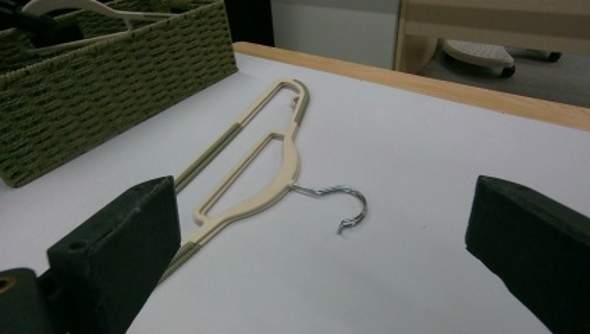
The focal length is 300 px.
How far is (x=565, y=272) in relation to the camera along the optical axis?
6.4 centimetres

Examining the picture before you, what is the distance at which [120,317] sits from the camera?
6.4 cm

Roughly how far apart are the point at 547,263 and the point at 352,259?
18.9 centimetres

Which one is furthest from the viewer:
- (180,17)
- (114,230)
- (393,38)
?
(393,38)

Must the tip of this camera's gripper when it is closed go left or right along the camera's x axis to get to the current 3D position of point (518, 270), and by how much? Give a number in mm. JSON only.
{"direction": "right", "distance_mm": 47}

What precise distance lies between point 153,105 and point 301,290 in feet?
1.203

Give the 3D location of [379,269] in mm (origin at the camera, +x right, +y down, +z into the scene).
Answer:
(67, 81, 239)

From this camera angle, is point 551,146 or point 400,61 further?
point 400,61

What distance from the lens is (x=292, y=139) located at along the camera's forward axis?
37.6cm

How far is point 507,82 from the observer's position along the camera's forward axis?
1.573 m

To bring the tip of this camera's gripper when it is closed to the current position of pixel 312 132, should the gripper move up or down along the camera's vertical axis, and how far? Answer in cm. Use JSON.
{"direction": "up", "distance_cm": 5.0}

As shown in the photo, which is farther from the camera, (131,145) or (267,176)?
(131,145)

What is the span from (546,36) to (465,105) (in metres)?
1.081

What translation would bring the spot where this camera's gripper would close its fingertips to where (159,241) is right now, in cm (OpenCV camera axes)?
(-4.4, 1.3, -3.3)

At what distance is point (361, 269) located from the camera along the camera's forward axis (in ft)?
0.788

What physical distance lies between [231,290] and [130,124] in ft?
1.050

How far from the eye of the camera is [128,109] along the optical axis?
43.2cm

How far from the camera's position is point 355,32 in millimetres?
1517

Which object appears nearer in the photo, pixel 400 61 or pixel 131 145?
pixel 131 145

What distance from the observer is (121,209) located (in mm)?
70

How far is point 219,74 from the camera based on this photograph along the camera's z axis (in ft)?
1.738

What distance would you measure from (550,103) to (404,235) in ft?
1.096

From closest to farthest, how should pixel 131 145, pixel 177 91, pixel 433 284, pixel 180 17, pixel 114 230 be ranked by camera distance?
pixel 114 230, pixel 433 284, pixel 131 145, pixel 180 17, pixel 177 91

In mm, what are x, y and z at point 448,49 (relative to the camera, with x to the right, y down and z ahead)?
(885, -673, 1724)

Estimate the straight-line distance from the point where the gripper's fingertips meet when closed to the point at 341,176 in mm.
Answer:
215

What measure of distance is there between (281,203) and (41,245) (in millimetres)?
239

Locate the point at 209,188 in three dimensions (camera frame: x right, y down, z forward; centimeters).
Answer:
(-9.3, 2.4, 33.1)
